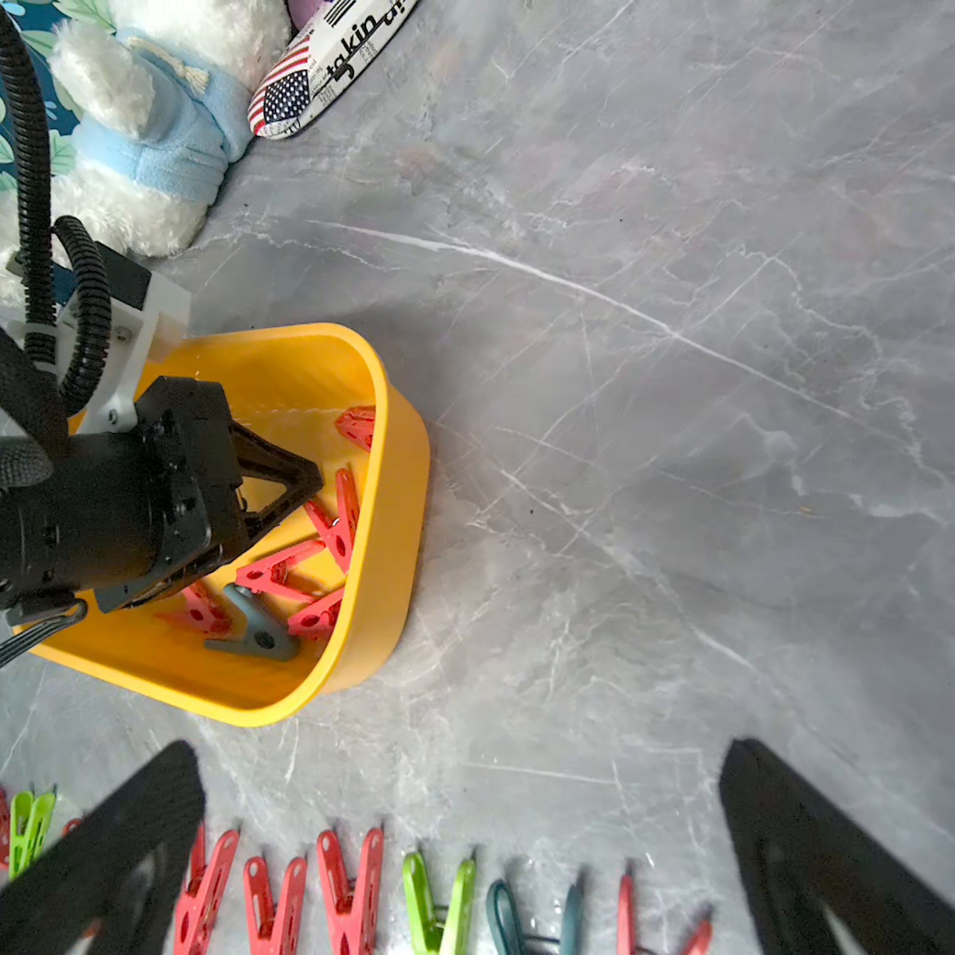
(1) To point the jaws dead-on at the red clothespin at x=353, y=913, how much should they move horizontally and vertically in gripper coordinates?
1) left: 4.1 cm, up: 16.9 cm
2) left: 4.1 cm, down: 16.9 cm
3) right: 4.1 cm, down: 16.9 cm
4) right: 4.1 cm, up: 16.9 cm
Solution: 2
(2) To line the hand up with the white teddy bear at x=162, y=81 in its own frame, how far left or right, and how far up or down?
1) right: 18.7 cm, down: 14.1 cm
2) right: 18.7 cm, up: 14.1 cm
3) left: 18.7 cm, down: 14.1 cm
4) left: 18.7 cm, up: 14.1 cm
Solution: 4
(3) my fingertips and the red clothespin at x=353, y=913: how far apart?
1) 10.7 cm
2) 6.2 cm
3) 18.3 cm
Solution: 3
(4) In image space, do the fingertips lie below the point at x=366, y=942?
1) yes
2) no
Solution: 2
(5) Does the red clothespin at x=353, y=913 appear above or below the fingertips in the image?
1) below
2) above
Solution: 1
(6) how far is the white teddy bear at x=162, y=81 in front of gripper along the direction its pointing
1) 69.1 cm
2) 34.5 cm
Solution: 2
